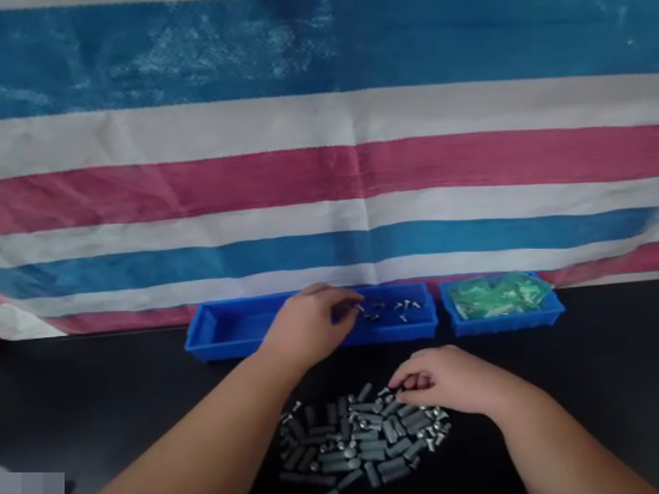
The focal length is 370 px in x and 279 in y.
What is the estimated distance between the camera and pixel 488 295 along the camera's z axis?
1.498 ft

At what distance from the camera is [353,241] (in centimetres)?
45.7

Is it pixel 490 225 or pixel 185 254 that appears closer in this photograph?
pixel 490 225

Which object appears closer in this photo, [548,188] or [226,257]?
[548,188]

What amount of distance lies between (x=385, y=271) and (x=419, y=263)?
0.049m

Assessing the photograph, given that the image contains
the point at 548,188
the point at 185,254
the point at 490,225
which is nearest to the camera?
the point at 548,188

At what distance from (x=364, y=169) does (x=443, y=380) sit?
28.7 centimetres

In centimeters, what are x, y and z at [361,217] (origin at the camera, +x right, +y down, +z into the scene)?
(3.7, -4.3, 42.0)

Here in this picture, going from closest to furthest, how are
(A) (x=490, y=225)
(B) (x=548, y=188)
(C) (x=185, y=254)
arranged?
(B) (x=548, y=188)
(A) (x=490, y=225)
(C) (x=185, y=254)

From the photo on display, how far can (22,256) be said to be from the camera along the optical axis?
458 mm

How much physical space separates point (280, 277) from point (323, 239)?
0.355ft

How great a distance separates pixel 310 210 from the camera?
1.357 feet

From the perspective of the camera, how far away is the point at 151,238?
1.433 feet

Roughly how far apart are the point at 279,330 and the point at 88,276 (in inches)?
10.34

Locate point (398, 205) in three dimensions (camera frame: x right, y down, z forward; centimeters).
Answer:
(7.7, -6.1, 41.1)

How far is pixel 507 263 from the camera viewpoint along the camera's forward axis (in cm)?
48.5

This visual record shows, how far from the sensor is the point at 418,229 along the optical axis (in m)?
0.441

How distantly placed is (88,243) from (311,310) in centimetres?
25.1

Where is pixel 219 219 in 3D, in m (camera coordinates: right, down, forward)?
(-0.110, -0.036, 0.420)

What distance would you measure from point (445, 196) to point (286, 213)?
174 mm

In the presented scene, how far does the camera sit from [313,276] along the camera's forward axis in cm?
51.5

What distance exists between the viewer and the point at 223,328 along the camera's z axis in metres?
0.552

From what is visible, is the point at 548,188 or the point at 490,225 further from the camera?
the point at 490,225
